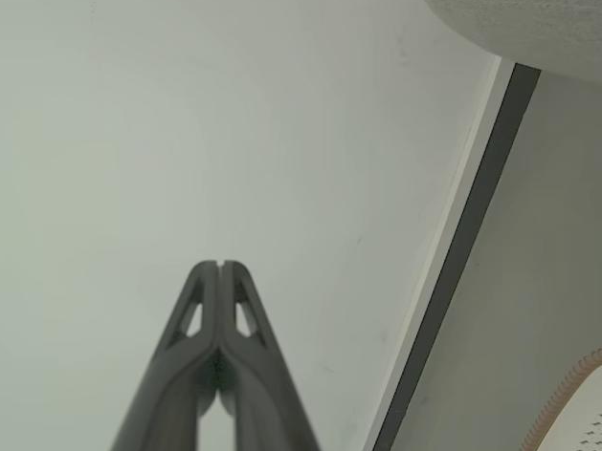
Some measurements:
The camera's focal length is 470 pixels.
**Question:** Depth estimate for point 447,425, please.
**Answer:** 86.6 centimeters

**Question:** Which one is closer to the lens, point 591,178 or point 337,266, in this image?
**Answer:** point 591,178

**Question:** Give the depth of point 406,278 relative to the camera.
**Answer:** 81.2 centimeters

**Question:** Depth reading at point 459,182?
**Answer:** 75.5 centimeters

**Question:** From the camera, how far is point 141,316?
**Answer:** 74.3 centimeters

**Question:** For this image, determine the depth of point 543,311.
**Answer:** 68.7 centimeters

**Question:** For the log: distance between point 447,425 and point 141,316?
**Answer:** 57.7 centimeters

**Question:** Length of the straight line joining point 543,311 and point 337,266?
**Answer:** 28.9 centimeters

